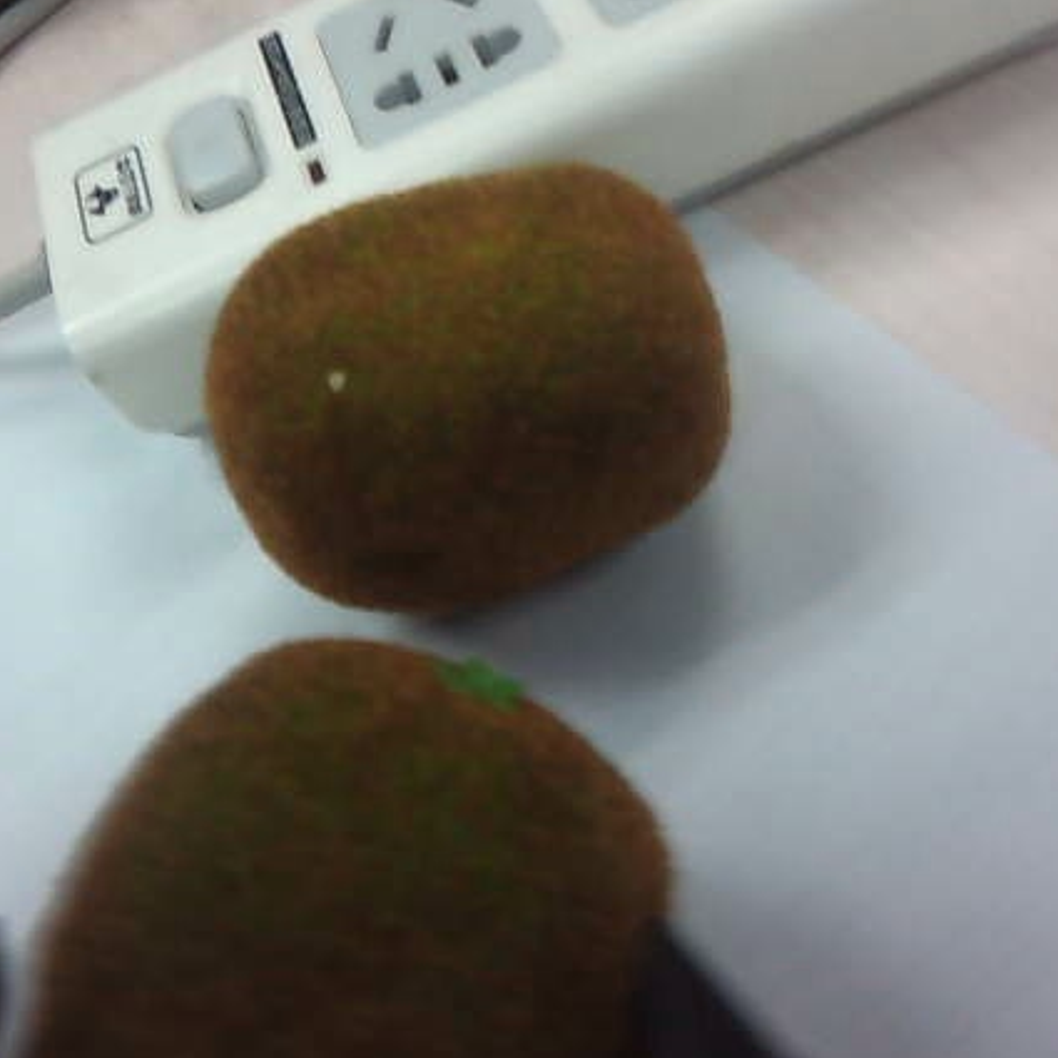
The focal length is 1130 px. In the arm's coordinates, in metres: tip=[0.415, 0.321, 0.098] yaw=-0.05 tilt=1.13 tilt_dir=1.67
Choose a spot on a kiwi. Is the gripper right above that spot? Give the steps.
Kiwi: at (367, 877)
Spot straight below the gripper: (322, 929)
Gap right in the image ≈ 0.007 m
Gap up in the image ≈ 0.002 m
Image right, in the arm's axes = (cos(yaw), sin(yaw)) = (cos(-0.05), sin(-0.05)) = (0.999, -0.050)
Image up, in the arm's axes = (-sin(yaw), cos(yaw)) = (0.050, 0.999)
Move = gap right × image right + gap up × image up = 0.007 × (0.999, -0.050) + 0.002 × (0.050, 0.999) = (0.007, 0.002) m
Goal = tip + move = (0.415, 0.321) + (0.007, 0.002) = (0.422, 0.323) m
Length of the move = √(0.007² + 0.002²) = 0.007 m
Lined up (within 0.02 m)? 0.007 < 0.02, so yes
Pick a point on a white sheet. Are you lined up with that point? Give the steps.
White sheet: at (902, 678)
Spot straight below the gripper: (322, 929)
Gap right in the image ≈ 0.055 m
Gap up in the image ≈ 0.040 m
Image right, in the arm's axes = (cos(yaw), sin(yaw)) = (cos(-0.05), sin(-0.05)) = (0.999, -0.050)
Image up, in the arm's axes = (-sin(yaw), cos(yaw)) = (0.050, 0.999)
Move = gap right × image right + gap up × image up = 0.055 × (0.999, -0.050) + 0.040 × (0.050, 0.999) = (0.057, 0.037) m
Goal = tip + move = (0.415, 0.321) + (0.057, 0.037) = (0.472, 0.358) m
Length of the move = √(0.057² + 0.037²) = 0.068 m
Lined up (within 0.02 m)? 0.068 ≥ 0.02, so no
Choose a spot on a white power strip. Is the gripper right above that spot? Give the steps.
White power strip: at (675, 43)
Spot straight below the gripper: (322, 929)
Gap right in the image ≈ 0.039 m
Gap up in the image ≈ 0.125 m
Image right, in the arm's axes = (cos(yaw), sin(yaw)) = (cos(-0.05), sin(-0.05)) = (0.999, -0.050)
Image up, in the arm's axes = (-sin(yaw), cos(yaw)) = (0.050, 0.999)
Move = gap right × image right + gap up × image up = 0.039 × (0.999, -0.050) + 0.125 × (0.050, 0.999) = (0.045, 0.123) m
Goal = tip + move = (0.415, 0.321) + (0.045, 0.123) = (0.460, 0.444) m
Length of the move = √(0.045² + 0.123²) = 0.131 m
Lined up (within 0.02 m)? 0.131 ≥ 0.02, so no
